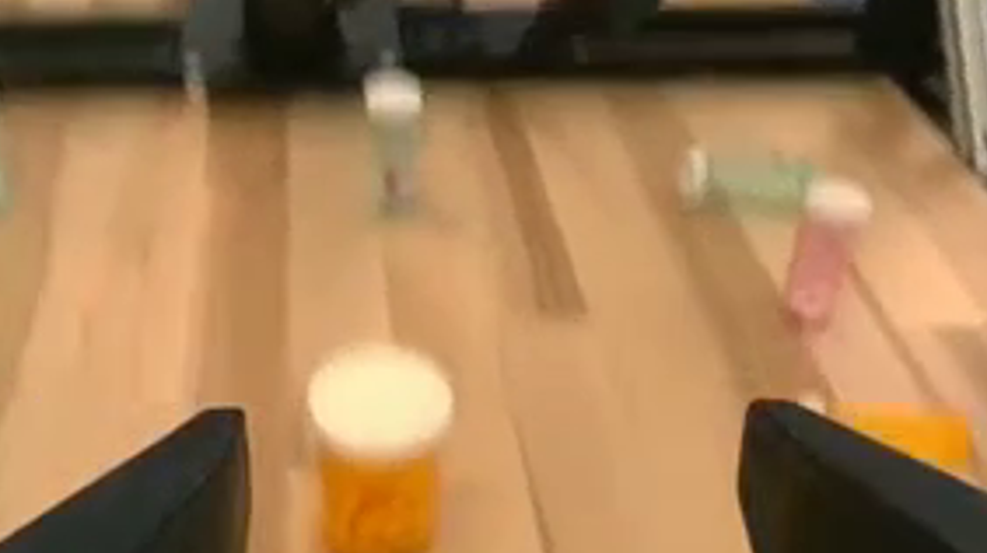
- Is the white cap at pixel x=383, y=400 narrow enough for the fingers, given they open to 0.11 m? Answer in JSON.
- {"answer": true}
- The white cap at pixel x=383, y=400 is fixed in place; which horizontal direction should the pink bottle be shifted to reach it? Answer in JSON.
- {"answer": "left"}
- With respect to the picture, does the white cap at pixel x=383, y=400 head down or up to reach the pink bottle? Answer in JSON.
- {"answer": "up"}
